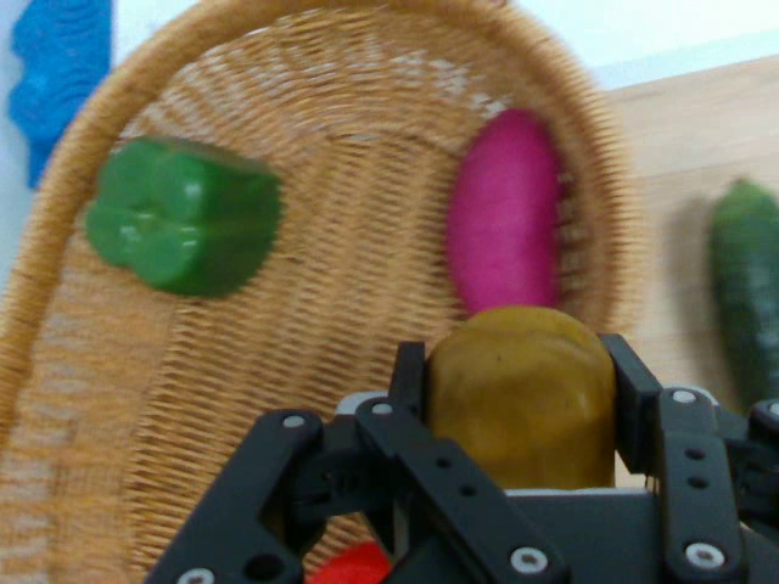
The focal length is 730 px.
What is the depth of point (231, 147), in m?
0.352
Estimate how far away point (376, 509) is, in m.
0.146
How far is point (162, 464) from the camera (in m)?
0.351
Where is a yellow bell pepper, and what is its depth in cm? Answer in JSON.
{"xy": [523, 383], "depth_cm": 15.7}
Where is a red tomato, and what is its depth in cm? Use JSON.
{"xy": [363, 565], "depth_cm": 28.2}
